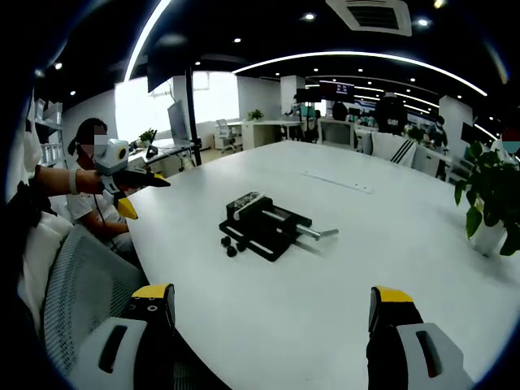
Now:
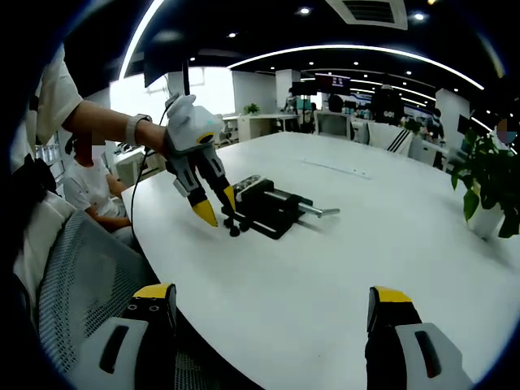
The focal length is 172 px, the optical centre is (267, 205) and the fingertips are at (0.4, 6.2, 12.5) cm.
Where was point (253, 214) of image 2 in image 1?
[250, 233]
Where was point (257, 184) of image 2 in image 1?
[255, 202]
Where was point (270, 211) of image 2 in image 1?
[267, 231]
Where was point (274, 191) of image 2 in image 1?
[272, 209]
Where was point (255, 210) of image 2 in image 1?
[252, 230]
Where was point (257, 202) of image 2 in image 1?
[254, 221]
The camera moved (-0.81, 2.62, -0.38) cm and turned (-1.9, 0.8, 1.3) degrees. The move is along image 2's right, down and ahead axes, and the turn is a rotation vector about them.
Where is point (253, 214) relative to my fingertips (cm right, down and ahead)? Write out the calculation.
Match in image 1: (250, 233)
Lens distortion: small
Corrected for the turn = (250, 233) rotated by (1.9, -0.8, -1.3) degrees = (248, 228)
Parallax in y = 228 − 214 = 14 px
Pixels from centre = 228 − 205 = 23 px
Depth = (focal length × move down − pixels from centre × move ahead) / parallax = (172 × 2.62 − 23 × (-0.38)) / 14 = (450.64 − (-8.74)) / 14 = 459.38 / 14 = 32.8 cm
Right of the camera = (x − centre x) × depth / focal length = (253 − 267) × 32.8 / 172 = -2.7 cm
Down from the camera = (y − centre y) × depth / focal length = (214 − 205) × 32.8 / 172 = 1.7 cm
From the fingertips = (right, down, depth) − fingertips = (-2.7, 1.7, 32.8) − (0.4, 6.2, 12.5) = (-3.1, -4.5, 20.3) cm
Between the fingers? no
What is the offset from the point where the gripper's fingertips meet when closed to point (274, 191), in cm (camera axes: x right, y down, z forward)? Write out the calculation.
Match in image 1: (272, 209)
Lens distortion: small
Corrected for the turn = (272, 209) rotated by (1.9, -0.8, -1.3) degrees = (270, 203)
Parallax in y = 203 − 191 = 12 px
Pixels from centre = 203 − 205 = -2 px
Depth = (focal length × move down − pixels from centre × move ahead) / parallax = (172 × 2.62 − (-2) × (-0.38)) / 12 = (450.64 − 0.76) / 12 = 449.88 / 12 = 37.5 cm
Right of the camera = (x − centre x) × depth / focal length = (274 − 267) × 37.5 / 172 = 1.5 cm
Down from the camera = (y − centre y) × depth / focal length = (191 − 205) × 37.5 / 172 = -3.1 cm
From the fingertips = (right, down, depth) − fingertips = (1.5, -3.1, 37.5) − (0.4, 6.2, 12.5) = (1.1, -9.3, 25.0) cm
Between the fingers? no
